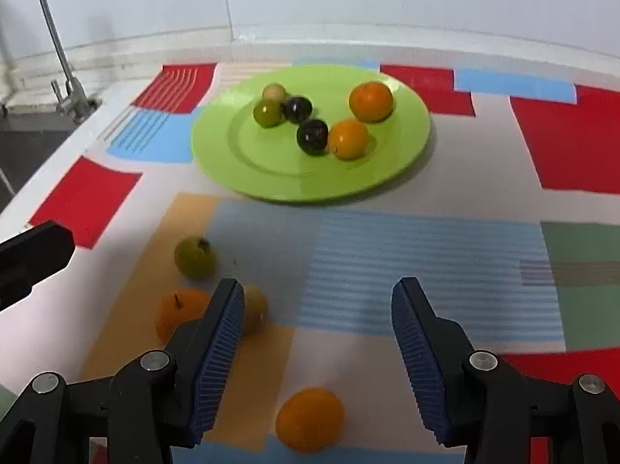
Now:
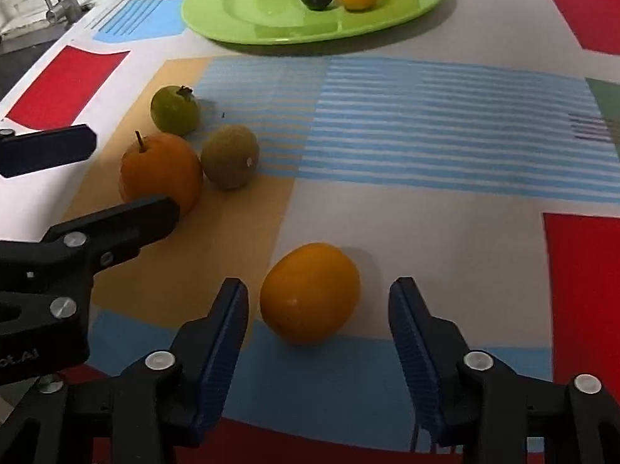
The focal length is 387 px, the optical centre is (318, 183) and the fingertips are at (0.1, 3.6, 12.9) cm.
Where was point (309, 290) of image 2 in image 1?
[308, 419]
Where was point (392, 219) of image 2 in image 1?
[370, 364]
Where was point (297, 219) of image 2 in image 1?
[298, 365]
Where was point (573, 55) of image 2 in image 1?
[533, 197]
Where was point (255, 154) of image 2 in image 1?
[265, 310]
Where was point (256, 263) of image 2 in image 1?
[265, 397]
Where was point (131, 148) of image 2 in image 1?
[167, 302]
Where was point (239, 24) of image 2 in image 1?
[243, 165]
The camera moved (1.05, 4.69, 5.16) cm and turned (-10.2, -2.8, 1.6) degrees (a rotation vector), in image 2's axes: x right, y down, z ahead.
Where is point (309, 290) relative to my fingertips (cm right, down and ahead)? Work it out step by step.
In image 1: (308, 419)
Lens distortion: too large to triangulate
Estimated depth ≈ 11.4 cm
Right of the camera = (x - centre x) · depth / focal length = (309 - 318) · 11.4 / 387 = -0.3 cm
Down from the camera = (y - centre y) · depth / focal length = (290 - 183) · 11.4 / 387 = 3.2 cm
From the fingertips = (right, down, depth) - fingertips = (-0.3, 3.2, 11.4) - (0.1, 3.6, 12.9) = (-0.4, -0.4, -1.5) cm
Between the fingers? yes
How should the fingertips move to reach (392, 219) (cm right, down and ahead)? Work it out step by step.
In image 1: (370, 364)
Lens distortion: too large to triangulate
Estimated depth ≈ 15.6 cm
Right of the camera = (x - centre x) · depth / focal length = (392 - 318) · 15.6 / 387 = 3.0 cm
Down from the camera = (y - centre y) · depth / focal length = (219 - 183) · 15.6 / 387 = 1.5 cm
From the fingertips = (right, down, depth) - fingertips = (3.0, 1.5, 15.6) - (0.1, 3.6, 12.9) = (2.9, -2.1, 2.7) cm
Between the fingers? no
